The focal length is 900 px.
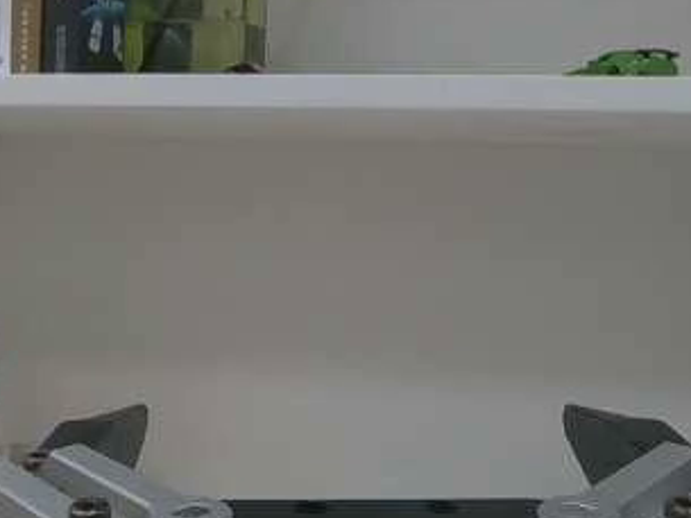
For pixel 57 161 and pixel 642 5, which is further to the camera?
pixel 57 161

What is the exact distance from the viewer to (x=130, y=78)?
48.0cm

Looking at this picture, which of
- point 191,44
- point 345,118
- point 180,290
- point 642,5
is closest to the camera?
point 345,118

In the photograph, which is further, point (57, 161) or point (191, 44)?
point (57, 161)

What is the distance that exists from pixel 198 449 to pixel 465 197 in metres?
0.30

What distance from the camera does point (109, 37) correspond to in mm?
576

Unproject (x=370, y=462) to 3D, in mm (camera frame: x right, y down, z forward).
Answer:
(18, 160, 716)

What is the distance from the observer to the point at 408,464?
71.2 centimetres

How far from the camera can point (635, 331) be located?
2.243 feet

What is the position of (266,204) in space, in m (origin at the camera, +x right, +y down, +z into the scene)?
(-0.065, -0.044, 0.714)

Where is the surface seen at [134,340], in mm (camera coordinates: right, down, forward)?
(-175, 67, 735)

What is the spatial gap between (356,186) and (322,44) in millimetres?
117

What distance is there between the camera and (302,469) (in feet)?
2.37

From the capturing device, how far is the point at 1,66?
54.7 centimetres

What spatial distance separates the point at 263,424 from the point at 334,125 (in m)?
0.28

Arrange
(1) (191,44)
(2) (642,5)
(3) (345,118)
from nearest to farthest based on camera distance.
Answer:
(3) (345,118) → (1) (191,44) → (2) (642,5)

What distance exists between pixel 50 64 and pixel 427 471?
413 millimetres

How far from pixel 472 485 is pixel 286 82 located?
1.249 ft

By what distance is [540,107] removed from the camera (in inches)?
17.86

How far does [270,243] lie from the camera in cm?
71.6

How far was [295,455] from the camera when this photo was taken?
0.72m

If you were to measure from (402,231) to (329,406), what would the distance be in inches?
5.91

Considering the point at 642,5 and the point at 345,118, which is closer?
the point at 345,118
